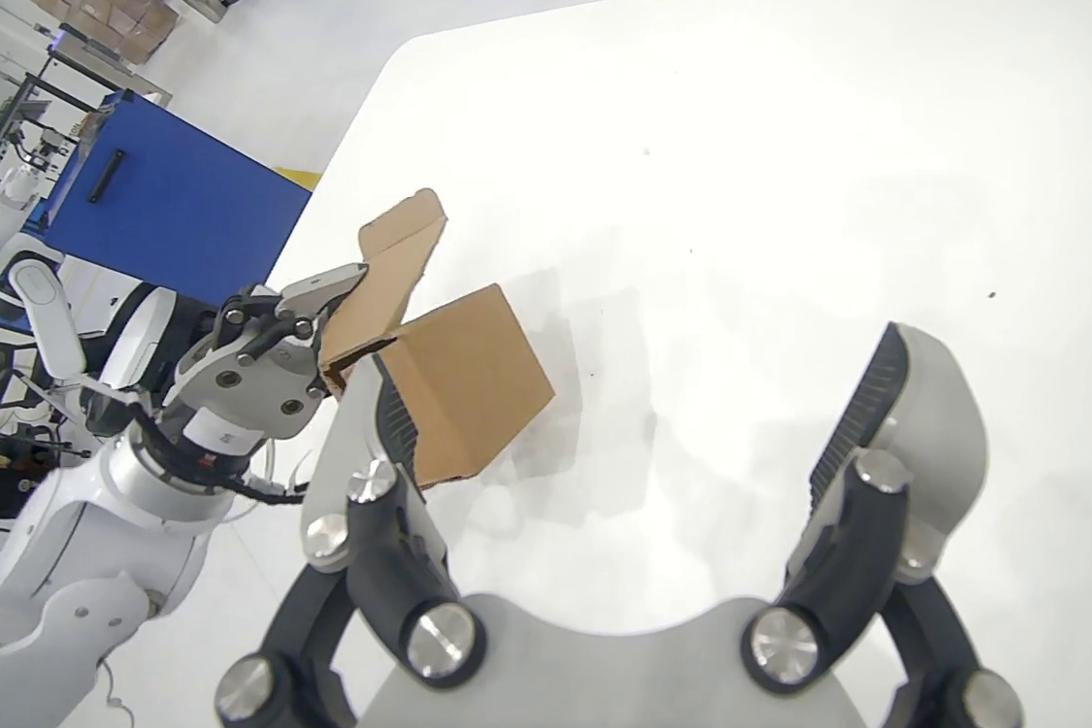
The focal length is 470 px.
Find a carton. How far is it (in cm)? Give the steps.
Position in the image: (470, 380)
Edge pixels: (368, 270), (496, 456)
Span in the image = sqrt((496 - 368)^2 + (456 - 270)^2) = 226 px
Real span: about 13.0 cm
Distance = focal length * real span / span in the image = 470 * 13.0 / 226 = 27.0 cm
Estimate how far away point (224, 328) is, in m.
0.25
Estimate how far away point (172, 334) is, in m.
1.90
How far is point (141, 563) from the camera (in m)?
0.25
